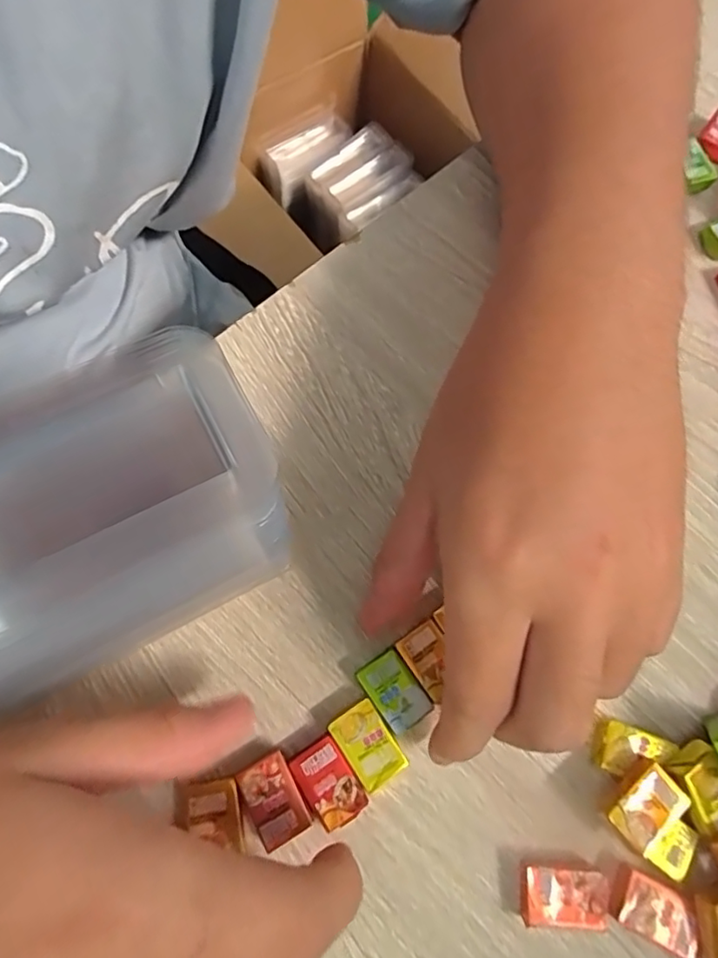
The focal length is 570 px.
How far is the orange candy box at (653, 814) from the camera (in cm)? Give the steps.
Edge pixels: (619, 833), (674, 780)
Physical span ~ 2.5 cm
Span in the image = sqrt((674 - 619)**2 + (833 - 780)**2) = 76 px
Depth = focal length * physical span / span in the image = 570 * 2.5 / 76 = 18.8 cm
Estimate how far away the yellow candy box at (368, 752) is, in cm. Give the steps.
Edge pixels: (345, 710), (390, 780)
Physical span ~ 2.9 cm
Span in the image = sqrt((390 - 345)**2 + (780 - 710)**2) = 83 px
Depth = focal length * physical span / span in the image = 570 * 2.9 / 83 = 19.9 cm
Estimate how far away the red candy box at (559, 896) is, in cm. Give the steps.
Edge pixels: (520, 898), (610, 897)
Physical span ~ 2.9 cm
Span in the image = sqrt((610 - 520)**2 + (898 - 897)**2) = 90 px
Depth = focal length * physical span / span in the image = 570 * 2.9 / 90 = 18.4 cm
